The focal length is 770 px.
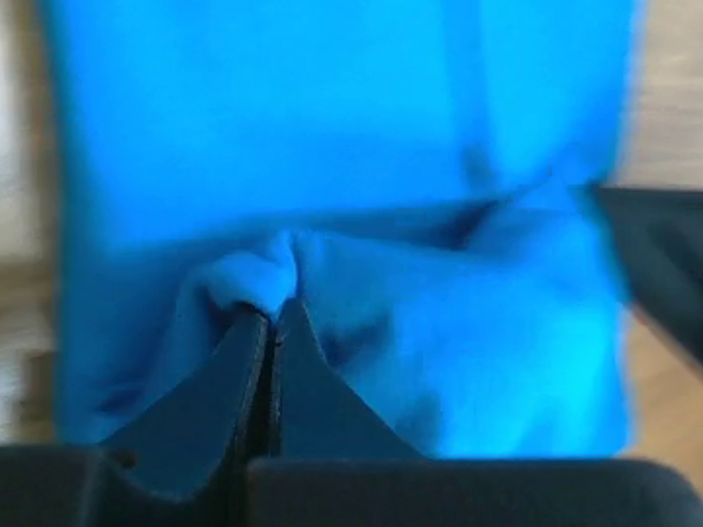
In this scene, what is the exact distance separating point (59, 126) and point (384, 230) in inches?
3.28

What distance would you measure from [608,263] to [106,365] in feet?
0.51

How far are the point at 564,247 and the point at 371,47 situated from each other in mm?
83

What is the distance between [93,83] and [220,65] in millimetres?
26

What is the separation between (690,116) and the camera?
1.110 feet

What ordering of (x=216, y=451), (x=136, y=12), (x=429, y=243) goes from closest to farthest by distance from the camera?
(x=216, y=451)
(x=136, y=12)
(x=429, y=243)

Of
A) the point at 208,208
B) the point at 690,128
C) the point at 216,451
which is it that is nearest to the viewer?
the point at 216,451

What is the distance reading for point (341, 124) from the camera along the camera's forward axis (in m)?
0.17

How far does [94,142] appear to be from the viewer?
12.9 cm

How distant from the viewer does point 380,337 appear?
0.16 meters

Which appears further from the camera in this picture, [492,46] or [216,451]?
[492,46]

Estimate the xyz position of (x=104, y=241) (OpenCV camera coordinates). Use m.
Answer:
(-0.044, -0.004, 0.136)

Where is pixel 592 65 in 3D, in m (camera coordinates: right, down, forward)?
(0.074, -0.061, 0.235)

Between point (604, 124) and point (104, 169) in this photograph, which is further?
point (604, 124)

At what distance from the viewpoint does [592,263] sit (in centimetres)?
21.6

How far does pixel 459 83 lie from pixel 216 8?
0.246 feet

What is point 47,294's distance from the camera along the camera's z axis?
0.14m

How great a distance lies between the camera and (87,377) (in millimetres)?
142

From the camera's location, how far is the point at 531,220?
213 mm

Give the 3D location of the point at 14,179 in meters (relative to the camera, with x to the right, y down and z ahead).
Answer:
(-0.058, -0.014, 0.128)

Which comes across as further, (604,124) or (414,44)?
(604,124)

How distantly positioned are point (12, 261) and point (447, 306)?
8.9 centimetres

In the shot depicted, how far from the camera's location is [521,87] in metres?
0.21
